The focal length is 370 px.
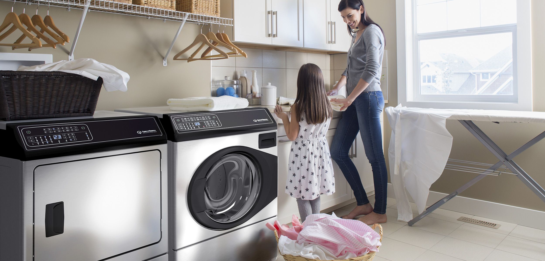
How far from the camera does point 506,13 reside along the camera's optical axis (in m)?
2.65

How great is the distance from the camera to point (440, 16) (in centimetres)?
298

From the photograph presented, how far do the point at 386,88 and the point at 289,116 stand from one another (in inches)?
49.5

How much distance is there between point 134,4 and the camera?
1.83 metres

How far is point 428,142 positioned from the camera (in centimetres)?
231

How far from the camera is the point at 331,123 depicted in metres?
2.60

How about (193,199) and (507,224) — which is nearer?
(193,199)

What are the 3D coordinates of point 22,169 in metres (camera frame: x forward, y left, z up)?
(1.18, 0.79, -0.12)

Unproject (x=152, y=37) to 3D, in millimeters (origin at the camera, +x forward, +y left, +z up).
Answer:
(2217, 711, 552)

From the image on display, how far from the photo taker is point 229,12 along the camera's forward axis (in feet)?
7.70

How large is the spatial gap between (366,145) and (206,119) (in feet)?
4.05

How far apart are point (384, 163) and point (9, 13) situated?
219cm

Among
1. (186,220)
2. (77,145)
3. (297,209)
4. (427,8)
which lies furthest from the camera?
(427,8)

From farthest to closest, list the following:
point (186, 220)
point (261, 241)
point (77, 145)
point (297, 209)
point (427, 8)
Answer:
point (427, 8) → point (297, 209) → point (261, 241) → point (186, 220) → point (77, 145)

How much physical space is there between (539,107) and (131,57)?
2610mm

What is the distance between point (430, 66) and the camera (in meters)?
3.08

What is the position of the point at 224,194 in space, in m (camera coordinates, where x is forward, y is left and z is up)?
(1.80, 0.23, -0.31)

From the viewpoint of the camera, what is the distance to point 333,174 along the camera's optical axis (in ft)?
7.97

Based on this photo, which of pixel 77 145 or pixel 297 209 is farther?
pixel 297 209

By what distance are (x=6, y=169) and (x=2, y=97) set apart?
257mm

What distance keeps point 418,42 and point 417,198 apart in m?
1.39

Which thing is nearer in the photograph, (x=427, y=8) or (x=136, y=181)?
(x=136, y=181)

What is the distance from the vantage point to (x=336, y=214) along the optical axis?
9.07 ft
